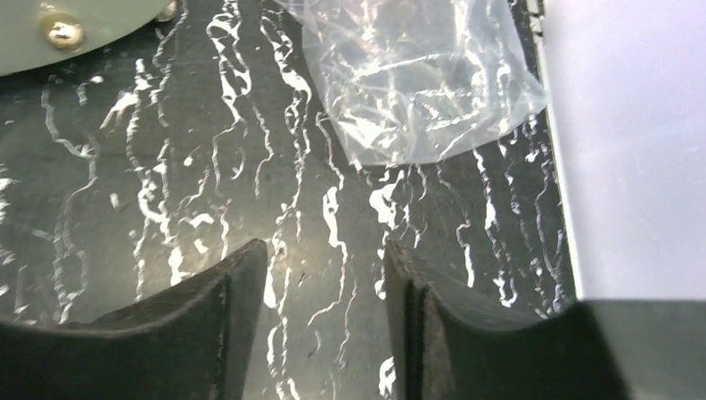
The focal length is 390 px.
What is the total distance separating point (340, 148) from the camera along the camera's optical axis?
35.9cm

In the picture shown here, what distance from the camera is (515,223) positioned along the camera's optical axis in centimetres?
42.3

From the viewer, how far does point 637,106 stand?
0.432 metres

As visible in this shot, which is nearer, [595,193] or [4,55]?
[4,55]

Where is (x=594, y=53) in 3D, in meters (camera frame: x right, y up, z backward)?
(0.299, 0.182, -0.482)

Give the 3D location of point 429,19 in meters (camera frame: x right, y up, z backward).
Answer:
(0.085, 0.203, -0.435)

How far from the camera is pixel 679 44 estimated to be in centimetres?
39.9

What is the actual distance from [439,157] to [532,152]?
0.137 meters

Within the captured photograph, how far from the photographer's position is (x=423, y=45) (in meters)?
0.421

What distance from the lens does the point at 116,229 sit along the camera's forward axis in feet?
0.896

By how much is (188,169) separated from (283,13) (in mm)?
177

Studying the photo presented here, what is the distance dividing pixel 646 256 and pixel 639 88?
184 mm

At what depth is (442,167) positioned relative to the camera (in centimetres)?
40.0

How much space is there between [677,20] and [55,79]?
57.5 cm

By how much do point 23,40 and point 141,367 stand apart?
267mm

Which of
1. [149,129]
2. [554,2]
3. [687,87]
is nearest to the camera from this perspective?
[149,129]

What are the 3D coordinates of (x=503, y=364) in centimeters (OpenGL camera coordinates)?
(2.1, -2.3, -5.3)

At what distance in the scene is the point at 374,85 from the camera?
0.387 meters

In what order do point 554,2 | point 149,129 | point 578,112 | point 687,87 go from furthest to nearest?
point 554,2, point 578,112, point 687,87, point 149,129

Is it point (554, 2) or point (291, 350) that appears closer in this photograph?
point (291, 350)

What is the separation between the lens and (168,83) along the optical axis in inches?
12.17

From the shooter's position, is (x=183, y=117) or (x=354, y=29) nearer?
(x=183, y=117)

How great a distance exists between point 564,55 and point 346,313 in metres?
0.450
